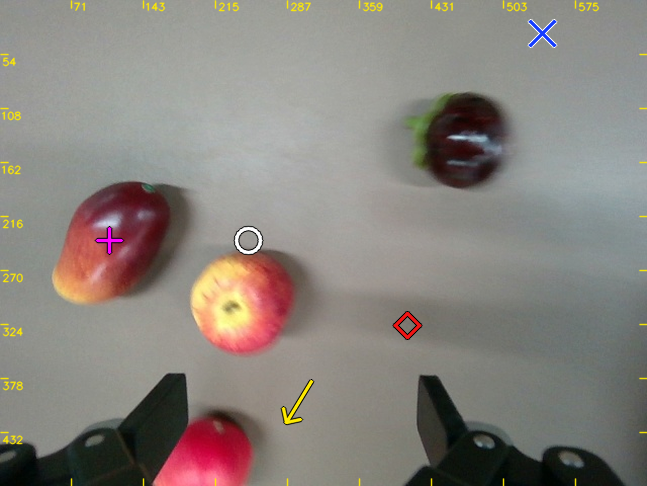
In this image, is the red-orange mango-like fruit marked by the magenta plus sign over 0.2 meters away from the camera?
Yes
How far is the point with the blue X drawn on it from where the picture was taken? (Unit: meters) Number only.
0.274
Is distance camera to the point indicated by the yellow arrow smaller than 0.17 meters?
No
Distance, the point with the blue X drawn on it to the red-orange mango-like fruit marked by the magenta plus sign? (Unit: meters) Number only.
0.345
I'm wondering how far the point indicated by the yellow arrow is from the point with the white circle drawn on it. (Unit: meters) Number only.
0.168
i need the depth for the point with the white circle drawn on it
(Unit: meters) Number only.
0.330
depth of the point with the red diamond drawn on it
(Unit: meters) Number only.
0.322
